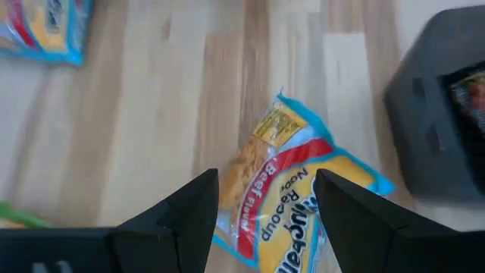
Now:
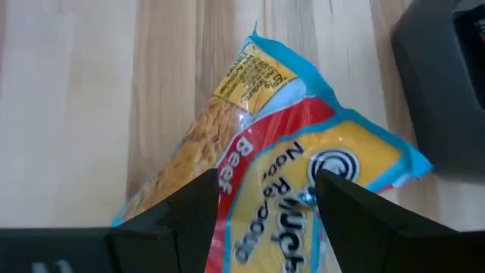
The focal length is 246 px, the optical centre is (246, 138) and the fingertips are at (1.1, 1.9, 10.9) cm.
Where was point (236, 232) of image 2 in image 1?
[262, 221]
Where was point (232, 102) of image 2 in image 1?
[264, 140]
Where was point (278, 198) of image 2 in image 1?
[291, 203]
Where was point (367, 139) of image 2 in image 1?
[352, 169]
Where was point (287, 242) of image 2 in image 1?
[295, 231]
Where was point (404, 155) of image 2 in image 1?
[374, 179]
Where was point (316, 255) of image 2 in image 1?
[315, 243]
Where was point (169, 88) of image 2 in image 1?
[221, 126]
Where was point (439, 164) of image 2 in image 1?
[419, 192]
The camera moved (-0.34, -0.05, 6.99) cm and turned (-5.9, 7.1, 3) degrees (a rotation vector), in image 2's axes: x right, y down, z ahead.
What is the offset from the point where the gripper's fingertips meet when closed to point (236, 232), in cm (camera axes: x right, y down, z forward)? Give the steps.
In image 1: (262, 221)
Lens distortion: small
Without the rotation = (262, 221) rotated by (5.9, -7.1, -3) degrees = (235, 193)
Shift in y = 193 - 232 = -39 px
Pixels from centre = 193 - 138 = 55 px
Depth = (focal length × move down - pixels from centre × move ahead) / shift = (246 × (-0.05) - 55 × 6.99) / (-39) = (-12.3 - 384.45) / (-39) = -396.75 / (-39) = 10.2 cm
Right of the camera = (x - centre x) × depth / focal length = (236 - 246) × 10.2 / 246 = -0.4 cm
Down from the camera = (y - centre y) × depth / focal length = (232 - 138) × 10.2 / 246 = 3.9 cm
Offset = (right, down, depth) - fingertips = (-0.4, 3.9, 10.2) - (1.1, 1.9, 10.9) = (-1.5, 2.0, -0.7) cm
Would closing now pinch that exact spot? maybe
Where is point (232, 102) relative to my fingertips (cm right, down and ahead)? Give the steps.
In image 1: (264, 140)
Lens distortion: small, but the parallax is too slight for a reliable depth
Depth by eye ≈ 12.0 cm
Right of the camera = (x - centre x) × depth / focal length = (232 - 246) × 12.0 / 246 = -0.7 cm
Down from the camera = (y - centre y) × depth / focal length = (102 - 138) × 12.0 / 246 = -1.8 cm
Offset = (right, down, depth) - fingertips = (-0.7, -1.8, 12.0) - (1.1, 1.9, 10.9) = (-1.8, -3.7, 1.1) cm
Would closing now pinch that exact spot? no
